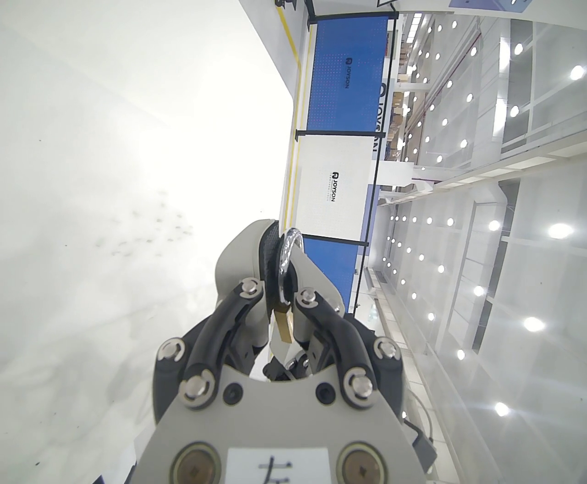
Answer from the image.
the spot at 451,294 to the white table @ 138,92 dist - 6.52 m
the spot at 297,88 to the spot at 208,45 straight line - 3.30 m
more distant of the spot at 297,88 / the white table @ 138,92 - the spot at 297,88
farther object (the spot at 208,45 | the spot at 284,13) - the spot at 284,13
